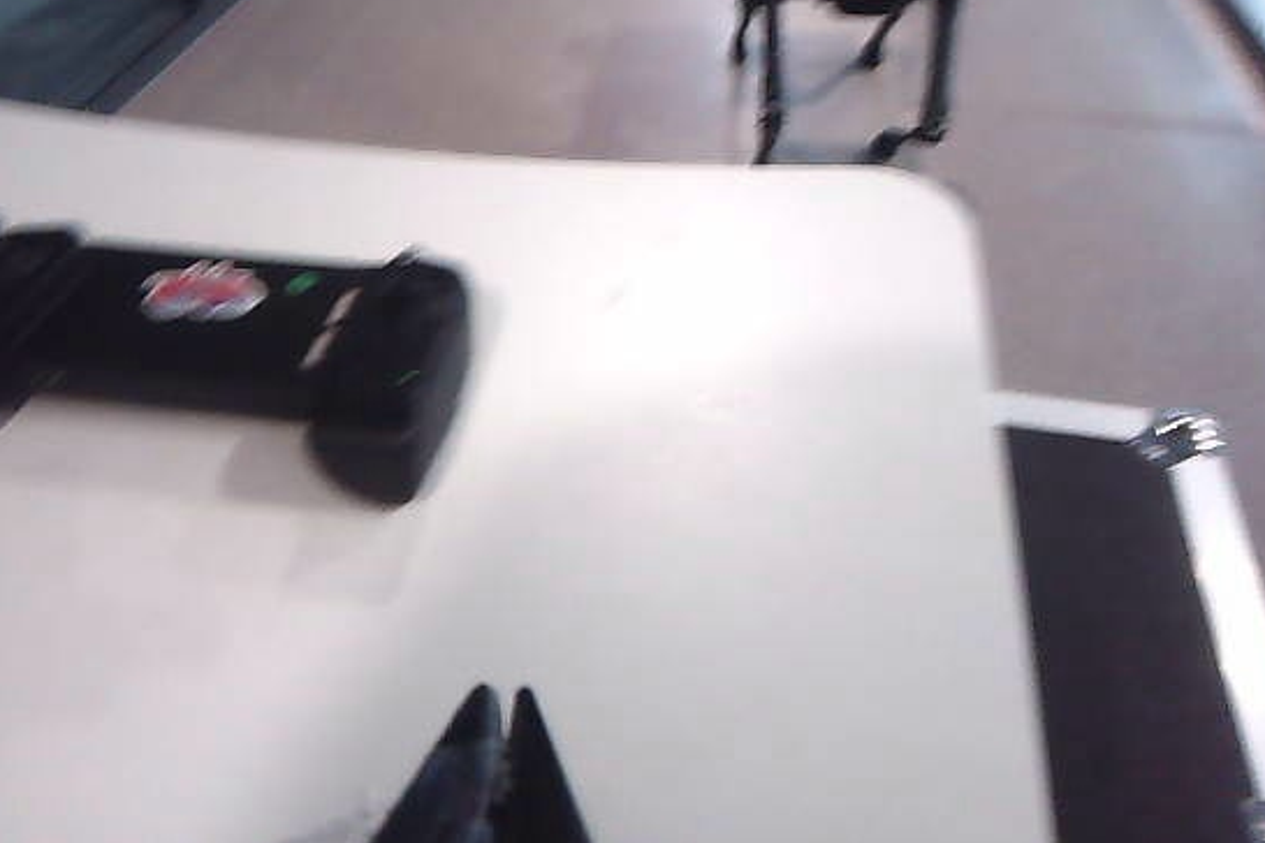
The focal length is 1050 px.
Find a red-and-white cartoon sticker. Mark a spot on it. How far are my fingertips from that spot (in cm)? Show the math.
Where the fingertips would meet: at (501, 703), depth ~ 9.6 cm
Red-and-white cartoon sticker: at (207, 290), depth ~ 42.9 cm
Forward = object depth - fingertip depth = 42.9 - 9.6 = 33.3 cm
Right of the fingertips ~ -15.0 cm
Down from the fingertips ~ -3.8 cm
Straight-line distance = sqrt(forward**2 + right**2 + down**2) = sqrt(33.3**2 + (-15.0)**2 + (-3.8)**2) = 36.7 cm
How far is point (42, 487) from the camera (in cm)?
38.7
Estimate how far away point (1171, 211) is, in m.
1.777
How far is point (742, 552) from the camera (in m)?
0.359
